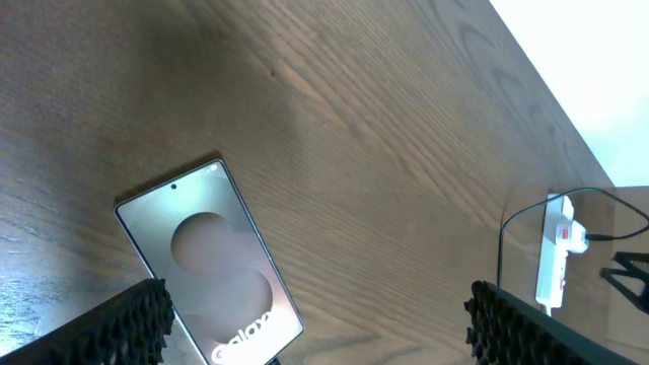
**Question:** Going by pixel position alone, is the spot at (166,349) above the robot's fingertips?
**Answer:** No.

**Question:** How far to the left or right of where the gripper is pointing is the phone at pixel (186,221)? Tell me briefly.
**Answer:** From here, 9.8 cm to the left.

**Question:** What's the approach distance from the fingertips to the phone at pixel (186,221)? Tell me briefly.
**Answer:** About 12.4 cm, forward only.

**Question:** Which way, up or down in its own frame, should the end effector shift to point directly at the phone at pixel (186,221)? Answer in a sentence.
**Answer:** You'd move down.

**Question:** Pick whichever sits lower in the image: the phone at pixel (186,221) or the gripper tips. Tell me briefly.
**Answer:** The gripper tips are lower in the image.

